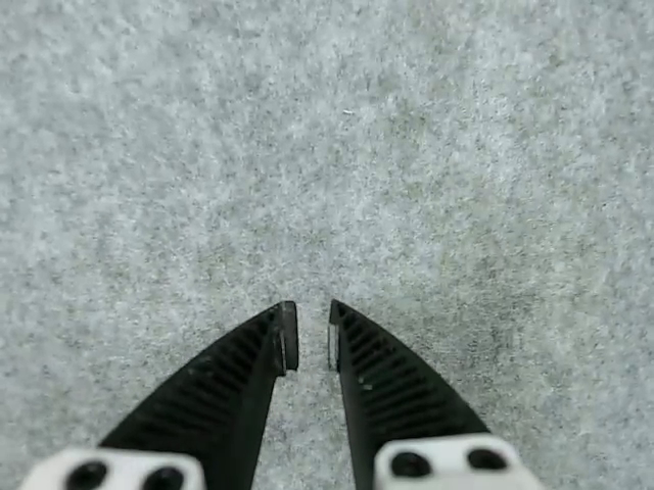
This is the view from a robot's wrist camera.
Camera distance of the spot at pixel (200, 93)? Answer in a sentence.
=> From the viewpoint of this photo, the spot at pixel (200, 93) is 152mm away.
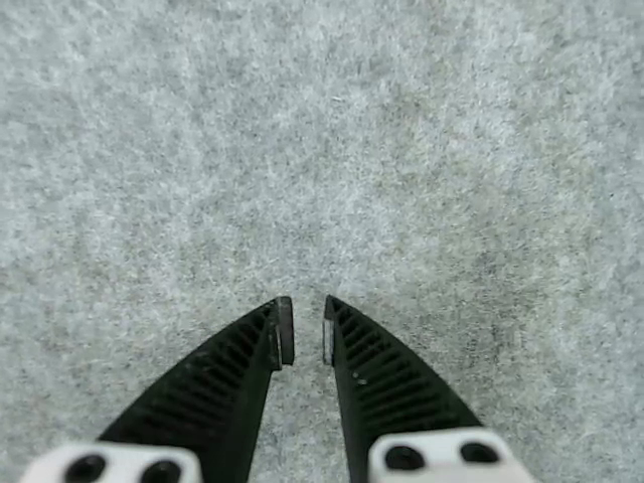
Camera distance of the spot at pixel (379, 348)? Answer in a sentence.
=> From the viewpoint of this photo, the spot at pixel (379, 348) is 111mm away.
